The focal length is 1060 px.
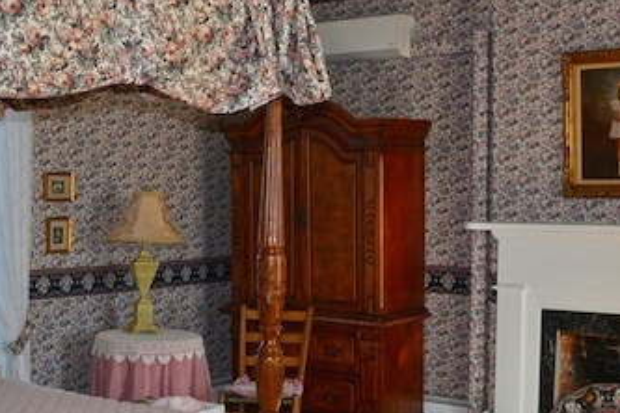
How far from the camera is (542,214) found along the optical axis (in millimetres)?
6257

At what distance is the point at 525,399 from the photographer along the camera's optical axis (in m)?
6.24

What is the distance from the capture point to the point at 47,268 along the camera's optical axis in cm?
656

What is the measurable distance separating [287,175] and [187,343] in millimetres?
1363

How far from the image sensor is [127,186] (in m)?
7.11

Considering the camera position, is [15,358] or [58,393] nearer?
[58,393]

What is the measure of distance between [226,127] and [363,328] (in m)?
1.68

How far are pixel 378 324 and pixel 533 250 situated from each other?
1.02 m

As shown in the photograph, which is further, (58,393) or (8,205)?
(8,205)

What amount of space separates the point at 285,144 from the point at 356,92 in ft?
2.30

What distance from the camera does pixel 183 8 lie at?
3.57 m

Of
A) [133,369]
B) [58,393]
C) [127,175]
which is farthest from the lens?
[127,175]

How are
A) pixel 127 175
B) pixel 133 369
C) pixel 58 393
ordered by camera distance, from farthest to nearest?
pixel 127 175 → pixel 133 369 → pixel 58 393

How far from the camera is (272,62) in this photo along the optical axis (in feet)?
12.4

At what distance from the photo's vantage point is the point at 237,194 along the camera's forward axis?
23.4 feet

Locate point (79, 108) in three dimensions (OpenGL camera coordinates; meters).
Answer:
(-1.49, 0.63, -6.79)

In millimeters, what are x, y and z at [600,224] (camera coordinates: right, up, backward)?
(1611, -100, -5987)

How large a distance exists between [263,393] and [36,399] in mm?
922

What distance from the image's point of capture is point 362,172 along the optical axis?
654 centimetres

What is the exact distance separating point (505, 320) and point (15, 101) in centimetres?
307

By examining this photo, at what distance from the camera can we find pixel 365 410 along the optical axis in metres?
6.48

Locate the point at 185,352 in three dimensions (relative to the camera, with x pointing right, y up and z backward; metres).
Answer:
(-0.72, -0.84, -6.09)
